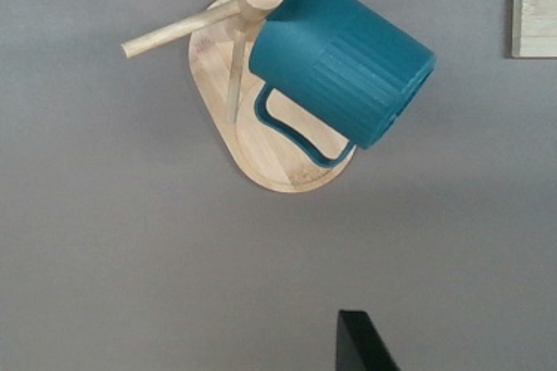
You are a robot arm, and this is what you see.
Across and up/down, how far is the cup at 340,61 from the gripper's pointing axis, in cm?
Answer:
right by 9.1 centimeters, then up by 8.5 centimeters
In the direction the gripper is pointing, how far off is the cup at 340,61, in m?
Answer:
about 0.184 meters
